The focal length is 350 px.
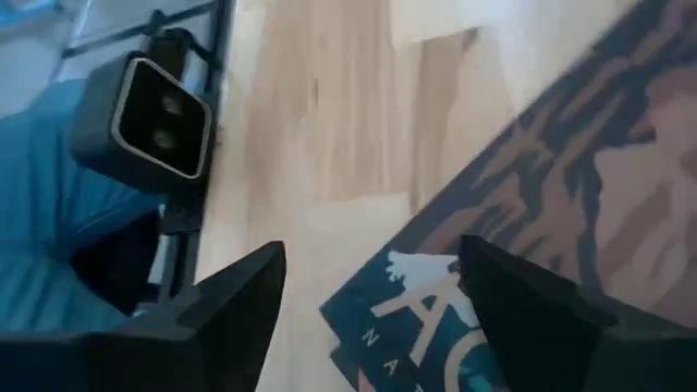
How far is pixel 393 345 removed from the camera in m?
0.106

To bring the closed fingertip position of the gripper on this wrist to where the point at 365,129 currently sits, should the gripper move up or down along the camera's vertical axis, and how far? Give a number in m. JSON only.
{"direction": "up", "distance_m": 0.044}

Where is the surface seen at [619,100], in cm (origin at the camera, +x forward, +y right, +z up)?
(10.4, 8.1, 2.8)

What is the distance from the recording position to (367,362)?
0.107m

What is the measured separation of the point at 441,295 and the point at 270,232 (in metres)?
0.065

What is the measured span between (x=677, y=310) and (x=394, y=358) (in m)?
0.072

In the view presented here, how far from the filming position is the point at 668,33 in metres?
0.105

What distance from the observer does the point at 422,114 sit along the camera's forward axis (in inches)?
4.96

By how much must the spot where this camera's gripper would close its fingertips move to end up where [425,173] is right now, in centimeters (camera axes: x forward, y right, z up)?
(1.0, 1.5, 2.6)

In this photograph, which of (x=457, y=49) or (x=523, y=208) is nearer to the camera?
(x=523, y=208)

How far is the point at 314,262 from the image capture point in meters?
0.123

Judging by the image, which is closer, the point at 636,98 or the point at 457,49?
the point at 636,98

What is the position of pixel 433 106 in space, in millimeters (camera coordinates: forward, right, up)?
(125, 30, 32)

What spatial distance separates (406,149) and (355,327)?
6.2 centimetres

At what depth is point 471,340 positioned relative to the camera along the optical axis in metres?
0.099

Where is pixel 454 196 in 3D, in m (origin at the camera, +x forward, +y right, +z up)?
(0.113, 0.034, 0.000)

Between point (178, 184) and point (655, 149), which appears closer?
point (655, 149)

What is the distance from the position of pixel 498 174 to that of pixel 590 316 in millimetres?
56

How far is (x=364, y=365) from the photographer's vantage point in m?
0.107

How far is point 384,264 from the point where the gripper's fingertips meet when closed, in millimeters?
6

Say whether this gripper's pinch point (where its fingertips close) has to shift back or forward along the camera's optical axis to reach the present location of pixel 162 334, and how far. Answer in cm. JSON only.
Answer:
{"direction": "back", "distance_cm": 5.8}

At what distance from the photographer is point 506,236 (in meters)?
0.104

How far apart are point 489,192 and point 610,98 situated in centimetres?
4.5

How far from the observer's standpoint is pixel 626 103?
0.103 metres

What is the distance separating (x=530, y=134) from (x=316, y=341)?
0.095m
